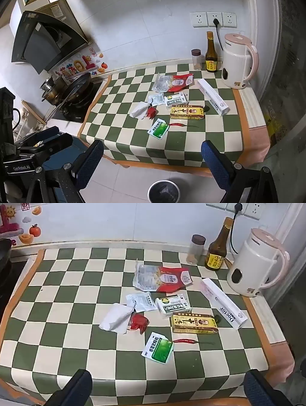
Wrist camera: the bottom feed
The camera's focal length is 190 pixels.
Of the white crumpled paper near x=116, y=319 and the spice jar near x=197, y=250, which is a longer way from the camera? the spice jar
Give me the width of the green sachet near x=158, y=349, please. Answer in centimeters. 7.0 centimeters
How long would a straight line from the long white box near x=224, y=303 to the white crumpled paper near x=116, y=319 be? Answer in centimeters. 33.9 centimeters
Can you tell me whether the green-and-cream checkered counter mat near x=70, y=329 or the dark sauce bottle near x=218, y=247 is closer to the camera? the green-and-cream checkered counter mat
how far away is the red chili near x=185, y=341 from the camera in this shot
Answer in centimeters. 51.2 centimeters
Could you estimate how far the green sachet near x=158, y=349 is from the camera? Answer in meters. 0.480 meters
